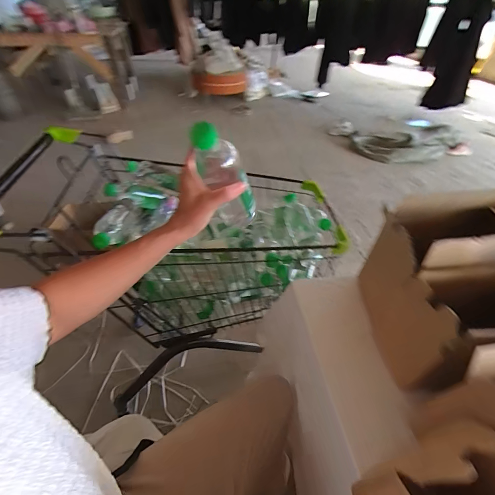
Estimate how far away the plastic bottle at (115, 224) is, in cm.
69.9
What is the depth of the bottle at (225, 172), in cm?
43.3
